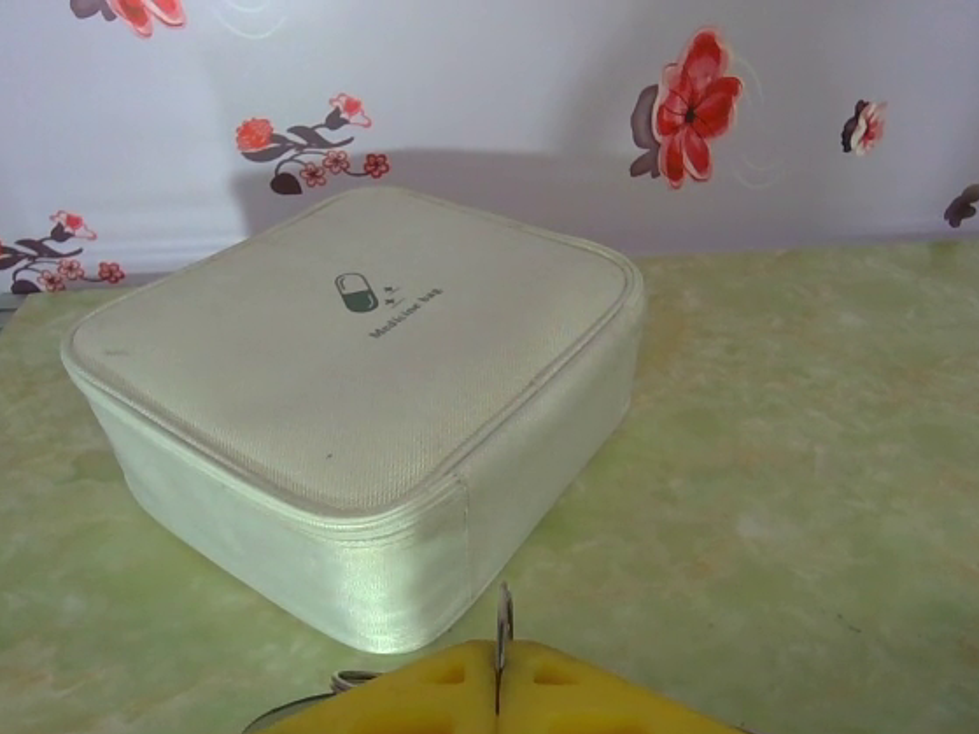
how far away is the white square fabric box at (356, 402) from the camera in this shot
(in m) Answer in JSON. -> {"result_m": 0.300}
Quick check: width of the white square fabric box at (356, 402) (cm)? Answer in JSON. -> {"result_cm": 23.3}
